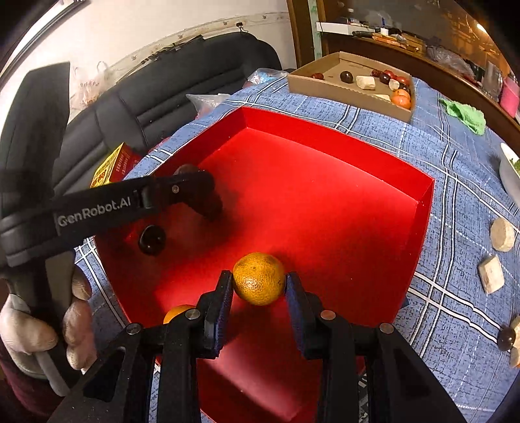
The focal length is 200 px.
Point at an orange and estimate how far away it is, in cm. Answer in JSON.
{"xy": [259, 275], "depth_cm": 10.9}
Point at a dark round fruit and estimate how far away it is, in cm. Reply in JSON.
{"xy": [152, 240], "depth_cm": 15.5}
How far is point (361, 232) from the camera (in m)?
0.145
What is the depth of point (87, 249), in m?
0.175
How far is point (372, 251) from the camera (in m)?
0.135
